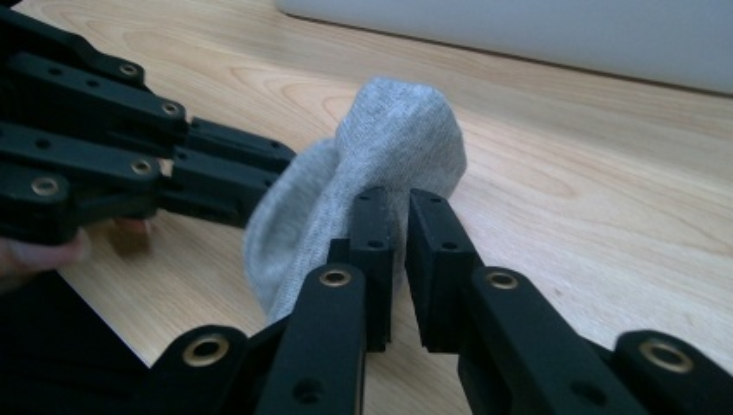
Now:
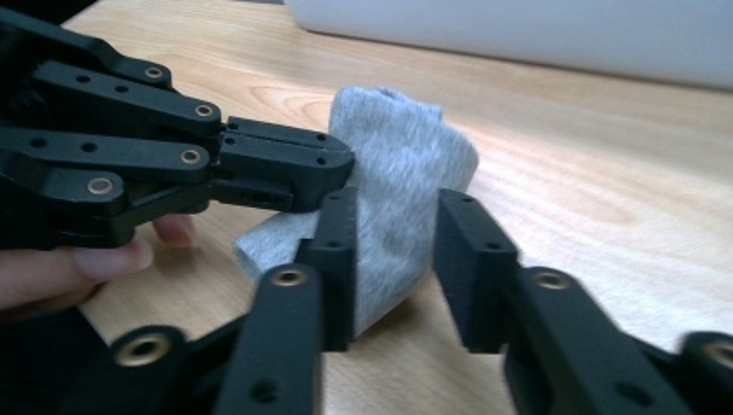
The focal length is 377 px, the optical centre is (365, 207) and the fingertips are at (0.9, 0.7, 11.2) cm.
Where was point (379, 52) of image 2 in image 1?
[357, 38]
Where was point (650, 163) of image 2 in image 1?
[595, 145]
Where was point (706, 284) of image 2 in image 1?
[635, 247]
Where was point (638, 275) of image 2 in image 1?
[580, 241]
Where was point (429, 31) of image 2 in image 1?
[404, 20]
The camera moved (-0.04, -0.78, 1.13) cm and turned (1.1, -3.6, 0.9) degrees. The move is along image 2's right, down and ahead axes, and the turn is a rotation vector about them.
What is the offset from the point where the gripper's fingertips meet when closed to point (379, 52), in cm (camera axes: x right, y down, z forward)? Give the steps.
In image 1: (357, 38)
Lens distortion: small
Corrected for the turn = (357, 38) rotated by (-1.1, 3.6, -0.9) degrees = (378, 47)
Shift in y = 47 - 52 = -5 px, too small to triangulate
Depth ≈ 21.4 cm
Right of the camera = (x - centre x) · depth / focal length = (379 - 365) · 21.4 / 377 = 0.8 cm
Down from the camera = (y - centre y) · depth / focal length = (52 - 207) · 21.4 / 377 = -8.8 cm
Offset = (right, down, depth) - fingertips = (0.8, -8.8, 21.4) - (0.9, 0.7, 11.2) = (-0.1, -9.5, 10.2) cm
If I closed now, would that point be between the fingertips? no
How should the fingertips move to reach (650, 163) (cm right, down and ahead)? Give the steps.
In image 1: (595, 145)
Lens distortion: small
Corrected for the turn = (595, 145) rotated by (-1.1, 3.6, -0.9) degrees = (627, 146)
Shift in x = 627 - 650 = -23 px
Pixels from centre = 627 - 365 = 262 px
Depth = (focal length · move right - pixels from centre · move ahead) / shift = (377 · (-0.04) - 262 · 1.13) / (-23) = (-15.08 - 296.06) / (-23) = -311.14 / (-23) = 13.5 cm
Right of the camera = (x - centre x) · depth / focal length = (650 - 365) · 13.5 / 377 = 10.2 cm
Down from the camera = (y - centre y) · depth / focal length = (163 - 207) · 13.5 / 377 = -1.6 cm
Offset = (right, down, depth) - fingertips = (10.2, -1.6, 13.5) - (0.9, 0.7, 11.2) = (9.3, -2.3, 2.3) cm
If I closed now, would that point be between the fingertips? no
